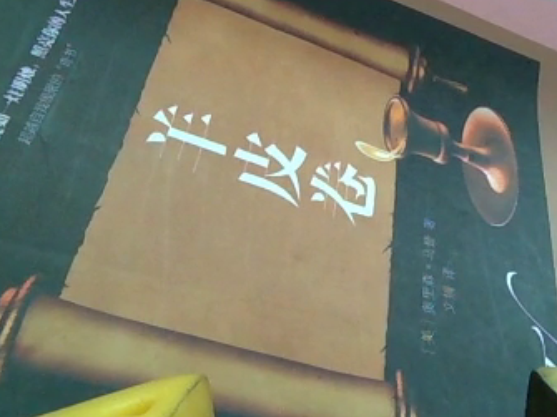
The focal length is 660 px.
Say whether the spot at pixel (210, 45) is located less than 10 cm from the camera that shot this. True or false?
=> false
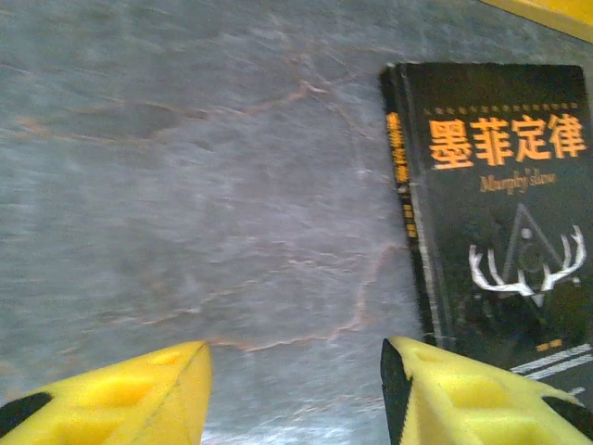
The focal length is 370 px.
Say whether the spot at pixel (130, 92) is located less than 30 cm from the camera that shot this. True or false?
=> true
